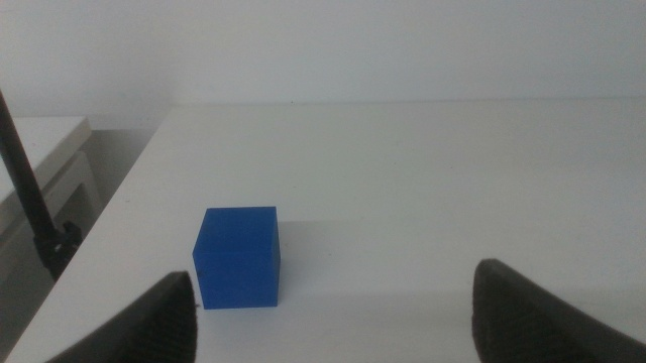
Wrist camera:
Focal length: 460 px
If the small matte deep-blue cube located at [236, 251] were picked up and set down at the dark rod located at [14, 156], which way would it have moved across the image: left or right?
Left.
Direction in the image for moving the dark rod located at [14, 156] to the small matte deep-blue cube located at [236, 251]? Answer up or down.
Down.
